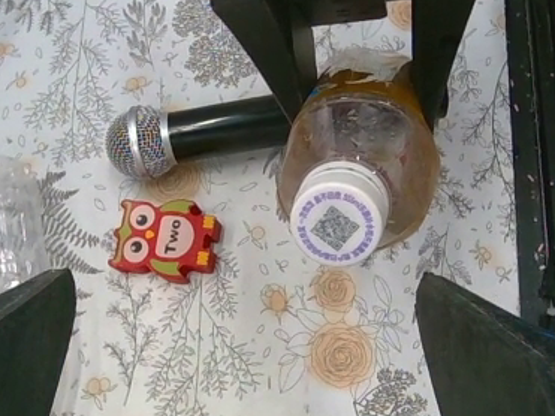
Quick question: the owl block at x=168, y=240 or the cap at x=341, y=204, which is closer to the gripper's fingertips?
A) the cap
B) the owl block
A
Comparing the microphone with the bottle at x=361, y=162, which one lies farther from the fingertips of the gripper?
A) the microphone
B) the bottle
A
